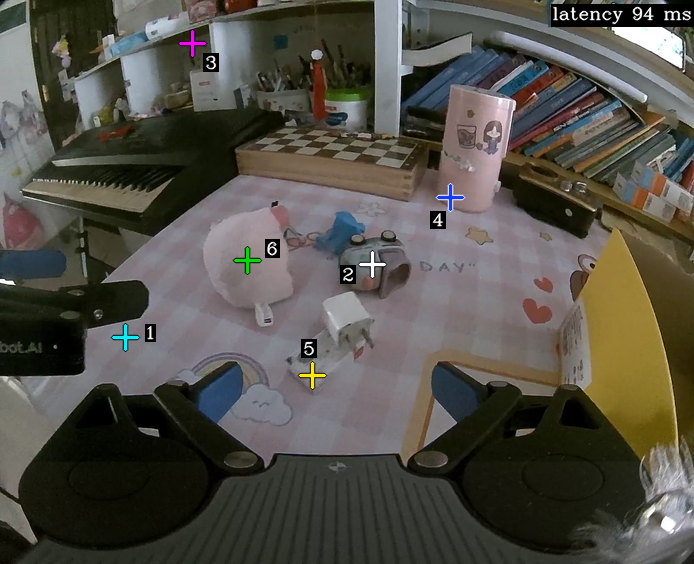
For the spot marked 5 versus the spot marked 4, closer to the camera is the spot marked 5.
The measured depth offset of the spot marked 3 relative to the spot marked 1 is 51.3 centimeters.
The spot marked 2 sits 27.2 centimeters from the camera.
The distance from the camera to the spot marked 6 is 24.6 centimeters.
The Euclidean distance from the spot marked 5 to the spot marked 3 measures 113.2 centimeters.
